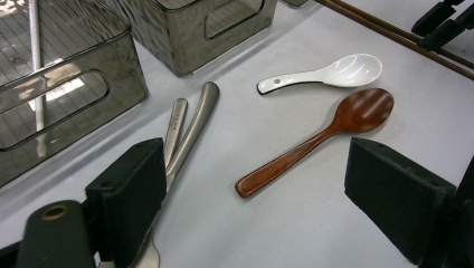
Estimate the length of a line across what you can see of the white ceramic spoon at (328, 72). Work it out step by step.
Actual size ≈ 11.8 cm
Endpoints: (271, 77), (381, 68)
Apparent size = √((381 - 271)² + (77 - 68)²) = 110 px
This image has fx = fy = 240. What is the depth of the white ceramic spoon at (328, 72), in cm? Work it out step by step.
Distance from the camera = focal length · actual size / apparent size = 240 · 11.8 / 110 = 25.7 cm
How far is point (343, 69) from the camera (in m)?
0.263
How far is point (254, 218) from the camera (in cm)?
18.9
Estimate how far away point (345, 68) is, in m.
0.263
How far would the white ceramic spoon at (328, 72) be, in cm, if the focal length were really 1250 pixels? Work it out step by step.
Distance from the camera = focal length · actual size / apparent size = 1250 · 11.8 / 110 = 134.1 cm
